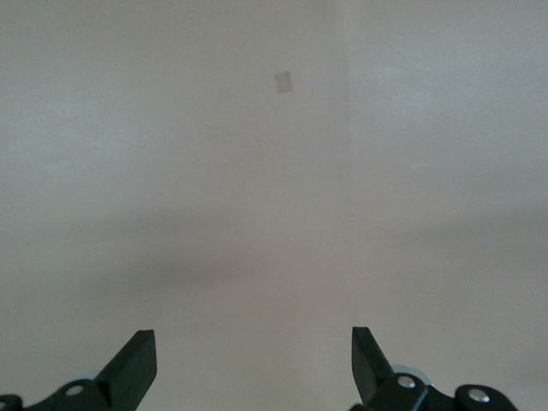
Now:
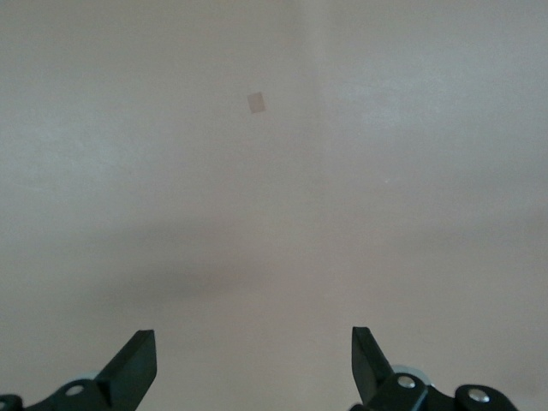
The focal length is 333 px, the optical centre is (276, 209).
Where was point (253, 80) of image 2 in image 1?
[281, 59]
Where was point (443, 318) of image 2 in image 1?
[464, 307]
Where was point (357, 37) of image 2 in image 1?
[390, 15]
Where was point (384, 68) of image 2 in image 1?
[416, 49]
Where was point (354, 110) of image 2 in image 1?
[384, 93]
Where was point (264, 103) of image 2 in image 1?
[291, 82]
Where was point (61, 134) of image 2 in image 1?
[80, 110]
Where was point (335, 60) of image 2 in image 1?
[366, 39]
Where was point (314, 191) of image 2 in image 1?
[340, 175]
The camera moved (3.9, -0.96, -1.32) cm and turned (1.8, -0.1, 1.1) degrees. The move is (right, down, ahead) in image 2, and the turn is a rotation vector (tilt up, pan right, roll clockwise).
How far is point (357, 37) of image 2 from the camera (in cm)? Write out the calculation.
Same point in image 1: (390, 15)
Lens distortion: small
Without the rotation = (390, 15) rotated by (-1.8, 0.1, -1.1) degrees = (385, 27)
Shift in x = 385 − 357 = 28 px
Pixels from centre = 385 − 276 = 109 px
Depth = (focal length × move right − pixels from centre × move ahead) / shift = (333 × 3.9 − 109 × (-1.32)) / 28 = (1298.7 − (-143.88)) / 28 = 1442.58 / 28 = 51.5 cm
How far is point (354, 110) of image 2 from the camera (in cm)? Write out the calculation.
Same point in image 1: (384, 93)
Lens distortion: small
Without the rotation = (384, 93) rotated by (-1.8, 0.1, -1.1) degrees = (381, 103)
Shift in x = 381 − 354 = 27 px
Pixels from centre = 381 − 276 = 105 px
Depth = (focal length × move right − pixels from centre × move ahead) / shift = (333 × 3.9 − 105 × (-1.32)) / 27 = (1298.7 − (-138.6)) / 27 = 1437.3 / 27 = 53.2 cm
